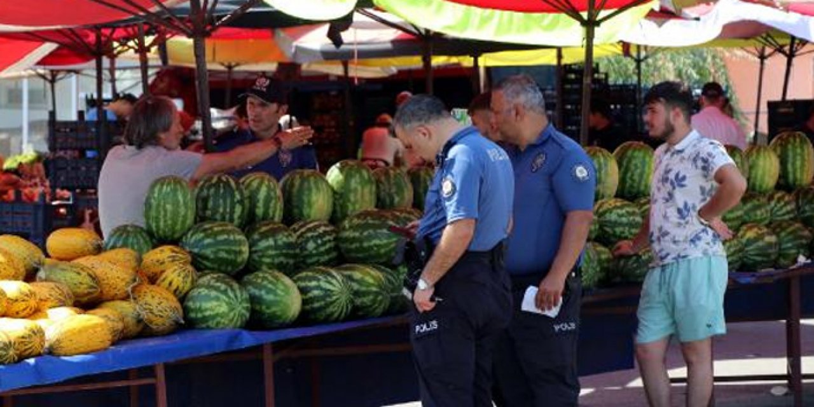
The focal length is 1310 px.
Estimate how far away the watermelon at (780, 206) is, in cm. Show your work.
Opposite edges: (781, 190), (781, 221)
True size ≈ 19.9 cm
Apparent size = 221 − 190 = 31 px
Depth = focal length × true size / apparent size = 1310 × 19.9 / 31 = 840.9 cm
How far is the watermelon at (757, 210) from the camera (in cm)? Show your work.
Opposite edges: (756, 193), (756, 223)
True size ≈ 18.9 cm
Apparent size = 223 − 193 = 30 px
Depth = focal length × true size / apparent size = 1310 × 18.9 / 30 = 825.3 cm
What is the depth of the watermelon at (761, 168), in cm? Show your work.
Opposite edges: (762, 144), (762, 193)
True size ≈ 31.0 cm
Apparent size = 193 − 144 = 49 px
Depth = focal length × true size / apparent size = 1310 × 31.0 / 49 = 828.8 cm
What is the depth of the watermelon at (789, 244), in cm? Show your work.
Opposite edges: (790, 220), (790, 266)
True size ≈ 29.1 cm
Apparent size = 266 − 220 = 46 px
Depth = focal length × true size / apparent size = 1310 × 29.1 / 46 = 828.7 cm
